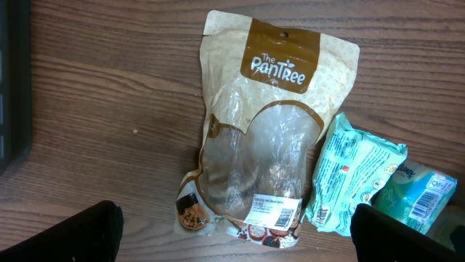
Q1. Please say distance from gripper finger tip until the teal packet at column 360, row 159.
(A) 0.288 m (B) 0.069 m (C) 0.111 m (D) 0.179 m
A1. D

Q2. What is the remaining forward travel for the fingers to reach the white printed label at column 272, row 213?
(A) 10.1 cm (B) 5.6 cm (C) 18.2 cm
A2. A

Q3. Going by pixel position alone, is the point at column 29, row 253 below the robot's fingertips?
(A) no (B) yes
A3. B

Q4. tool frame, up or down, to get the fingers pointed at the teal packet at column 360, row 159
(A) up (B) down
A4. B

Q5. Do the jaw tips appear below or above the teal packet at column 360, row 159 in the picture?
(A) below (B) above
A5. A

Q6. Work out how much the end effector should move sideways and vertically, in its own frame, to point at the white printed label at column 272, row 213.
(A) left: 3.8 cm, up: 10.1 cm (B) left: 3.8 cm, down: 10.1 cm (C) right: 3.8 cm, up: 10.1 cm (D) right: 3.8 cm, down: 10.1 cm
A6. D

